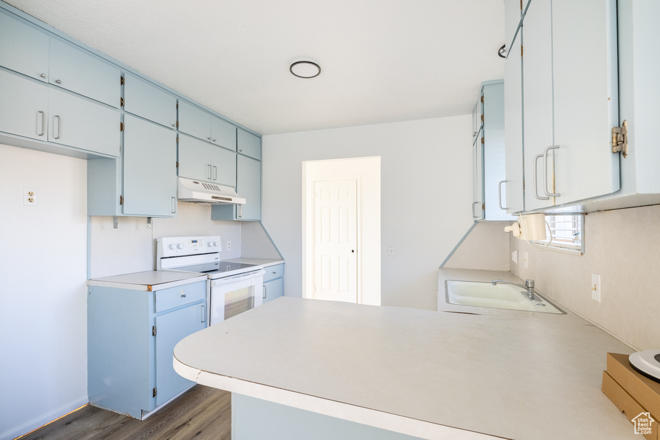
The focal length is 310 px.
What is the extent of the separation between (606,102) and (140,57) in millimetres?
2456

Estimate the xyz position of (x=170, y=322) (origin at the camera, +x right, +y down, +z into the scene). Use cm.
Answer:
(-116, 74, 224)

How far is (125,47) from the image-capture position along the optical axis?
76.1 inches

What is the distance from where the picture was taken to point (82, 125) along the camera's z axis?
1.90m

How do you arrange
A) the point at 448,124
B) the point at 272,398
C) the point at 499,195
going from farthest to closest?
the point at 448,124
the point at 499,195
the point at 272,398

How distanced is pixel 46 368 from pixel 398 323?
2.37 metres

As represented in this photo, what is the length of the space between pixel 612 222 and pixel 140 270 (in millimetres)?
3095

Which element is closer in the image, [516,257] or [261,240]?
[516,257]

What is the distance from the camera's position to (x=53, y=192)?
2090 millimetres

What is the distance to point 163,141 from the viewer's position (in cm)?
249

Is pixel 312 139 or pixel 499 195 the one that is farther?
pixel 312 139

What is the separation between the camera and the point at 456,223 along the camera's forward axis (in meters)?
3.06

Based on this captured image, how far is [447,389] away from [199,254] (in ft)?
9.56

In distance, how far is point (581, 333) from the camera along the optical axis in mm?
1174

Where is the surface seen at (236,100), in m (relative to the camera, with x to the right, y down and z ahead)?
(-0.84, -1.06, 2.74)

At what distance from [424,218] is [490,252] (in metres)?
0.68

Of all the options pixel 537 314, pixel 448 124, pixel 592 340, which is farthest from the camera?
pixel 448 124

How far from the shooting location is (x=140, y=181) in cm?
230

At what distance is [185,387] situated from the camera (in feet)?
7.83

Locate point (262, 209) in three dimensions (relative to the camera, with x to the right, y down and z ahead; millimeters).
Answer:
(-840, -135, 3807)

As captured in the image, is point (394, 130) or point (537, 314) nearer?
point (537, 314)

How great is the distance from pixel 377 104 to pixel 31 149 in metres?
2.54

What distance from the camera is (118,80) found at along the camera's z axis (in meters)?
2.12
